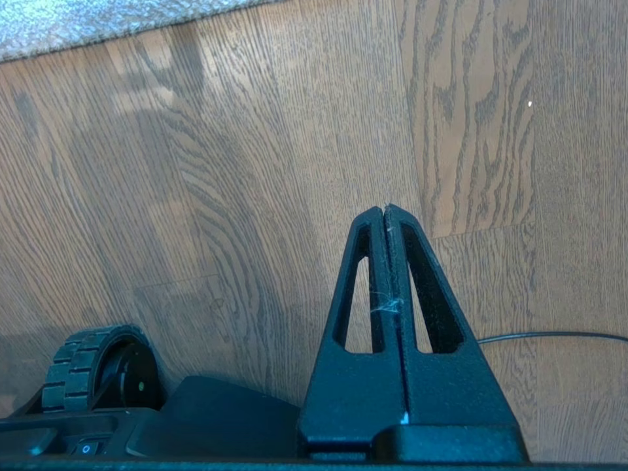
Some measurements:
d_depth(the spot at pixel <212, 361>, the spot at pixel <606, 246>) ... 4.7 inches.
which farther the spot at pixel <503, 142> vs the spot at pixel <6, 227> ... The spot at pixel <6, 227>.
the spot at pixel <254, 123> range from camera ... 17.4 inches.
